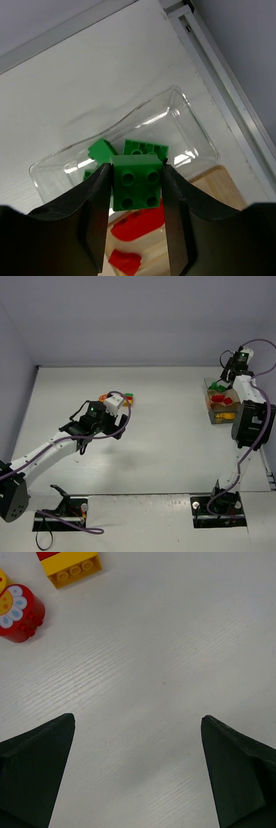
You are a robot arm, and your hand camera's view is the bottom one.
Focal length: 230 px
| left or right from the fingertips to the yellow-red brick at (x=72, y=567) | left |
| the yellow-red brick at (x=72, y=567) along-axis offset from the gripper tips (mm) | 197 |
